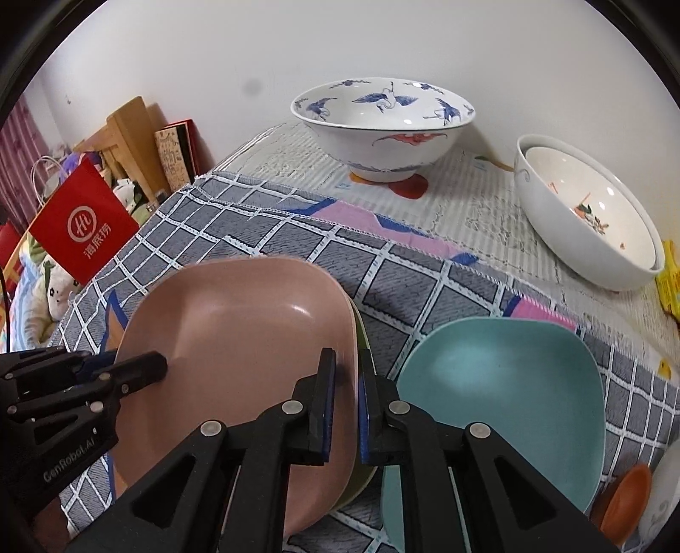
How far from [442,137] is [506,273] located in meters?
0.116

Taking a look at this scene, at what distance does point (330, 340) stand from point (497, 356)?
0.334 feet

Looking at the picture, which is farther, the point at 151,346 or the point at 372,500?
the point at 151,346

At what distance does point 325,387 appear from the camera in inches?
3.44

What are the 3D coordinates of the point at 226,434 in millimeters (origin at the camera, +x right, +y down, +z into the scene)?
(-34, 42, 62)

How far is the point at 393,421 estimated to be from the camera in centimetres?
7.1

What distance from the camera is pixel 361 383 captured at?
0.092 m

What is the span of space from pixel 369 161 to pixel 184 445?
0.222 m

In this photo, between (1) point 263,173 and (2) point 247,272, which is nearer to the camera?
(2) point 247,272

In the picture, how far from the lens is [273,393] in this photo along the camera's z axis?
0.419ft

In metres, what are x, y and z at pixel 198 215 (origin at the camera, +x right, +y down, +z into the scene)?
(-0.154, -0.077, 0.237)

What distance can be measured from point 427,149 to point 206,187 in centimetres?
25.0

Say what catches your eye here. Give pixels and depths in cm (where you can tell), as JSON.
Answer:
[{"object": "small brown dish", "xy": [629, 502]}, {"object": "white bowl", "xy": [591, 217]}, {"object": "crane-painted bowl", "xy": [383, 128]}, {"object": "pink plate", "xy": [238, 340], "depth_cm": 14.5}, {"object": "green plate", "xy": [361, 336], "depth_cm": 11.8}, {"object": "checked cloth", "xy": [404, 294], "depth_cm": 16.3}]

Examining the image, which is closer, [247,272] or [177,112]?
[247,272]

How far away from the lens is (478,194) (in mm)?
234

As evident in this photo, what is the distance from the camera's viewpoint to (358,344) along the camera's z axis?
0.370 feet

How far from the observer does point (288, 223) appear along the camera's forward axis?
20.0 centimetres

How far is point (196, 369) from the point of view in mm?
136
